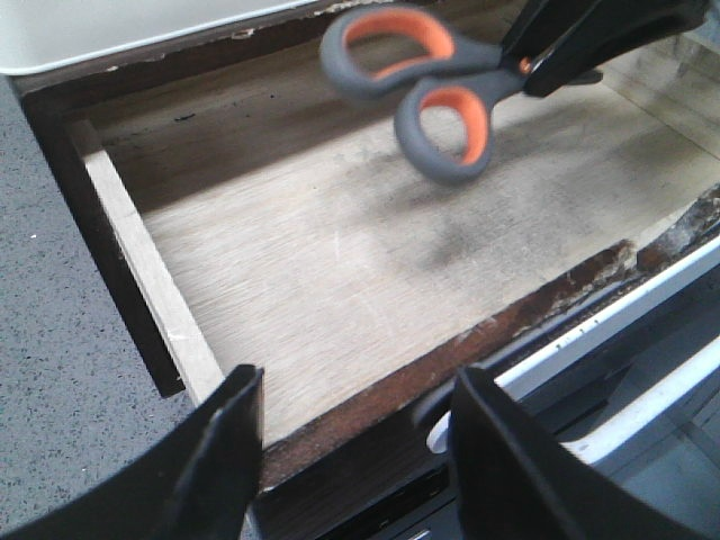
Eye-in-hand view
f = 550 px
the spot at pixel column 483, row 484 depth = 0.094 m
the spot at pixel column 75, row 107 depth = 0.204 m
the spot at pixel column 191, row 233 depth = 0.254 m
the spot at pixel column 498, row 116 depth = 0.326 m
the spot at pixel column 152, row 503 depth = 0.065 m
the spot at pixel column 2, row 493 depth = 0.301 m
